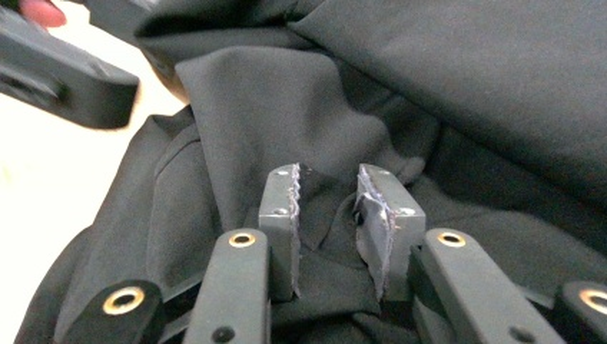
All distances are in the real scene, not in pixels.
Pixel x=319, y=227 lies at a distance from pixel x=235, y=156 of about 0.04 m.
Of pixel x=281, y=188 and pixel x=294, y=142, the shallower in depth is pixel x=281, y=188.
Pixel x=119, y=230 and pixel x=235, y=156 differ in depth, and the closer of them is pixel x=235, y=156.
The 3D distance between pixel x=597, y=240 and pixel x=281, y=188 comes to 0.10 m.
Pixel x=597, y=240 is at a depth of 0.10 m.
In this image, the depth of pixel x=319, y=227 is roughly 0.12 m.
Along the camera's viewing axis, pixel x=198, y=195 is 0.13 m out.
A straight line from pixel x=198, y=195 to pixel x=119, y=230 would be 0.05 m long.
